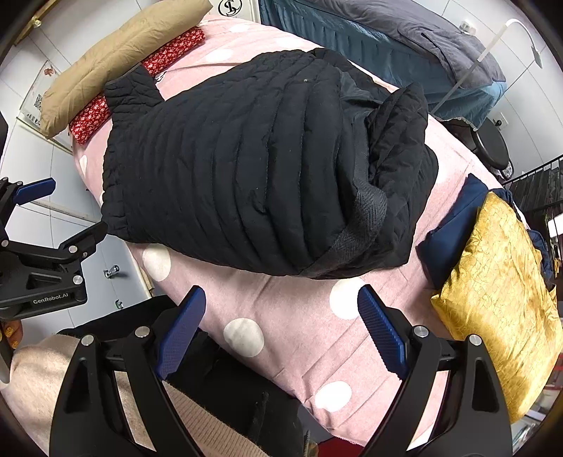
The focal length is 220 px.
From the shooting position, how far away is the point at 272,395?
278mm

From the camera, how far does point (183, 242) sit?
0.688 ft

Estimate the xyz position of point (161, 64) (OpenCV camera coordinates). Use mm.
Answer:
(-334, -472, 416)

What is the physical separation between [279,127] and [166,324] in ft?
0.404

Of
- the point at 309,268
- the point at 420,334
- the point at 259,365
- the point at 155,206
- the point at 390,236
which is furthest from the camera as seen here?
the point at 259,365

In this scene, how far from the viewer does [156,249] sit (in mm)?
348

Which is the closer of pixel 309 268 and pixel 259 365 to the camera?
pixel 309 268

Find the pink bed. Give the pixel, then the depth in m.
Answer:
[299, 323], 0.323 m

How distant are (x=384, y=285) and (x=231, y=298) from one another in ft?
0.848

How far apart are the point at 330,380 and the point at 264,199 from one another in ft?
1.101

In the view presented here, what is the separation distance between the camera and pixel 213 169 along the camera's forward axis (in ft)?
0.476

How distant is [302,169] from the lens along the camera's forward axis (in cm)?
11.6

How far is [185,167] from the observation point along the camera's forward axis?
0.162 metres

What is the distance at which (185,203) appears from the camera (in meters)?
0.172

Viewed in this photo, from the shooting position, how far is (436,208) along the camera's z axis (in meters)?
0.352

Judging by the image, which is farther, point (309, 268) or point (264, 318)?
point (264, 318)

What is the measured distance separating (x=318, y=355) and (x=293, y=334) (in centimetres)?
5.7

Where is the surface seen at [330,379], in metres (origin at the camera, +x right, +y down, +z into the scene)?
(0.088, 0.254, 0.298)
